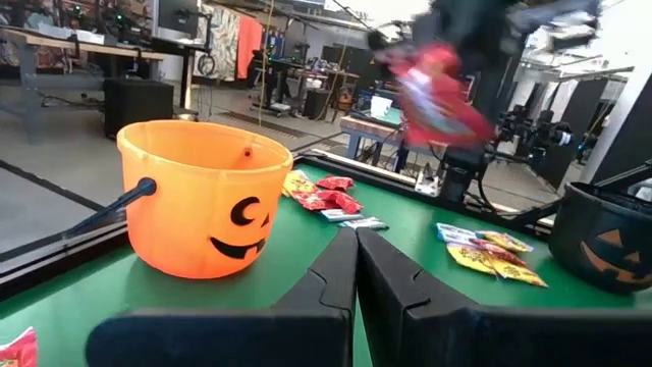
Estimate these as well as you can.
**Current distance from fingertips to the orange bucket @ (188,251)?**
~248 mm

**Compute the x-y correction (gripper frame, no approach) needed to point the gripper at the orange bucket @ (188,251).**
142 mm to the left, then 108 mm down

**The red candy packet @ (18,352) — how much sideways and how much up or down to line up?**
206 mm to the left, then 114 mm down

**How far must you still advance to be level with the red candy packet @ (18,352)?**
~62 mm

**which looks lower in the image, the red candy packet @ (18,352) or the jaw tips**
the red candy packet @ (18,352)

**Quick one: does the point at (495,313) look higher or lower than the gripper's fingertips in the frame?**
lower

